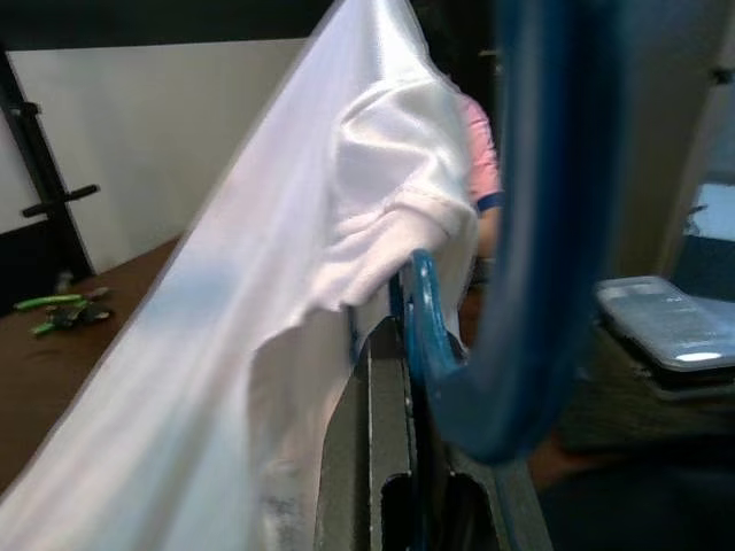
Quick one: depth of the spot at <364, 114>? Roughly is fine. It's about 15 centimetres away.
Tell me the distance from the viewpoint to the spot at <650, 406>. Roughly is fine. Maybe 46 centimetres.
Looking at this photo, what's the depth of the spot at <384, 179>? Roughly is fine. It's about 14 centimetres away.
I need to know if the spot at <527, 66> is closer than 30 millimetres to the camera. no
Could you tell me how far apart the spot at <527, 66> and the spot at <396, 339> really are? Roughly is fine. The distance is about 5 centimetres.
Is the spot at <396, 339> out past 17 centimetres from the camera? no
